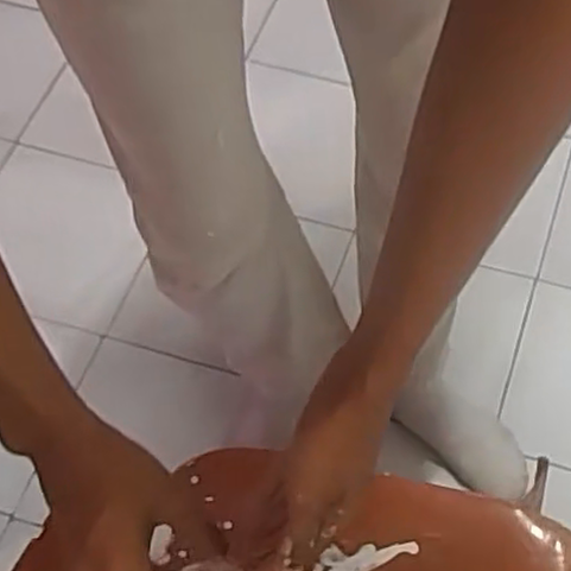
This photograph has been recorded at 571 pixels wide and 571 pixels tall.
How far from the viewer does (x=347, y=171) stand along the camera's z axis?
4.525 feet

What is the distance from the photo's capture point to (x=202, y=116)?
639 millimetres

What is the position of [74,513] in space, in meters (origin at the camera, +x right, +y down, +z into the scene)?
(-0.121, 0.132, 0.469)

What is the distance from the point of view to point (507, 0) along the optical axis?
326 mm

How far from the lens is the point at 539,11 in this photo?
314 millimetres

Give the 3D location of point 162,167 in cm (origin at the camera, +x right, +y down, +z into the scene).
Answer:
(-9.0, -8.3, 65.6)

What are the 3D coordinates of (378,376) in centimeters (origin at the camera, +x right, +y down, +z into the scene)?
(4.7, 4.7, 41.3)

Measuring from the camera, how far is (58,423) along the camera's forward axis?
0.461 meters

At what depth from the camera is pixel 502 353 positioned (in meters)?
1.148

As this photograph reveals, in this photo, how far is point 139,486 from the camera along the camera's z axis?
490mm

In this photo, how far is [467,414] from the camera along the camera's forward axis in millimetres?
1106

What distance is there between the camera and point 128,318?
1.257m
